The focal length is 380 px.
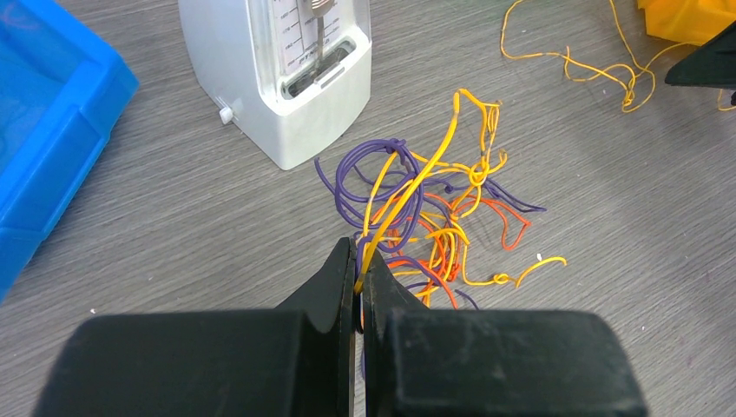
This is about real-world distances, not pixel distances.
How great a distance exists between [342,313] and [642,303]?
0.309 metres

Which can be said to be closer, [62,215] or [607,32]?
[62,215]

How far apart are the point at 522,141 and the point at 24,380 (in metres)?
0.372

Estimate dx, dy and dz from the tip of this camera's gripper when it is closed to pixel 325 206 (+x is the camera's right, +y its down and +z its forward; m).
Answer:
(-0.028, -0.020, 0.119)

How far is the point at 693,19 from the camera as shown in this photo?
322 mm

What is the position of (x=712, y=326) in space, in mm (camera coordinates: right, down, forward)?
(273, 93, 295)

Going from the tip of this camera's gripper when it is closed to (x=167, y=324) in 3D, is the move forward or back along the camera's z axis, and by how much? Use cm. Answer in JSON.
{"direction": "back", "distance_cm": 11.6}

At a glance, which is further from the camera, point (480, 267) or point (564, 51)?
point (564, 51)

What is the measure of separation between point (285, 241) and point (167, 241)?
0.077 m

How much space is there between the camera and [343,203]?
0.266 m

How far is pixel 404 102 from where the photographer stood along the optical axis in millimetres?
300

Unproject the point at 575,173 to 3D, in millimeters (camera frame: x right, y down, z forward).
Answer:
(172, -30, 310)

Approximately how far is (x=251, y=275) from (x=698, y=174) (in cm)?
38.9

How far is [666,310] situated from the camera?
0.292m

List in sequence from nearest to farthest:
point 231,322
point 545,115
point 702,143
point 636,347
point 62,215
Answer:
point 231,322, point 62,215, point 636,347, point 545,115, point 702,143

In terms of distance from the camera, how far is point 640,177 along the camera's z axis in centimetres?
32.0

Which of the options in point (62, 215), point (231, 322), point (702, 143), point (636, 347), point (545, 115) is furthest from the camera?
point (702, 143)

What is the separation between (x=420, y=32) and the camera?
0.320 metres

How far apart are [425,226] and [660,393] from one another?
0.213 metres

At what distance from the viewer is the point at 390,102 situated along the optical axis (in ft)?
0.978

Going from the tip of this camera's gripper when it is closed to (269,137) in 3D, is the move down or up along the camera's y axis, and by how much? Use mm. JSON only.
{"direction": "up", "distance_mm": 64}

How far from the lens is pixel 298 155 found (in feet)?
0.849

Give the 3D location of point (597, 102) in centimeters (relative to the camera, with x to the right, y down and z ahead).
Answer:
(20.5, -9.5, 33.3)

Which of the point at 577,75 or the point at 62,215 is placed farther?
the point at 577,75

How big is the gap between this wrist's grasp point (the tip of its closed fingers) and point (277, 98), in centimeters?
11.3

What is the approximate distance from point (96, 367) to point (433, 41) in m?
0.338

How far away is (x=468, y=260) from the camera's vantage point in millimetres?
276
